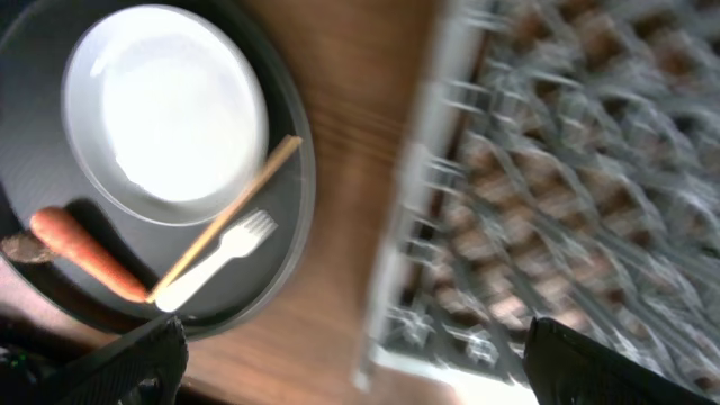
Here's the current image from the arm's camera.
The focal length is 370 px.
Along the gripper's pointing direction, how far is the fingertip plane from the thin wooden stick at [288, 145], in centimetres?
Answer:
24.7 centimetres
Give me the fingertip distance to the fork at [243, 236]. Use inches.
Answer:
11.1 inches
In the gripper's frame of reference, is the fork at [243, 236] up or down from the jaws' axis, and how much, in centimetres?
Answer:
Down by 10.8 centimetres
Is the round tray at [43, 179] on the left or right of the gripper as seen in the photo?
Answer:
Left
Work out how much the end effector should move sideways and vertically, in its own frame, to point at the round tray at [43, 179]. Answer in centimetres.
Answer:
Left by 32.4 centimetres, down by 6.2 centimetres
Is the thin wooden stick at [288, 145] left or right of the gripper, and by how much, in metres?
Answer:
Left by 0.063 metres
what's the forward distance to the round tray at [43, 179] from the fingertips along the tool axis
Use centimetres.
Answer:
27.4 centimetres
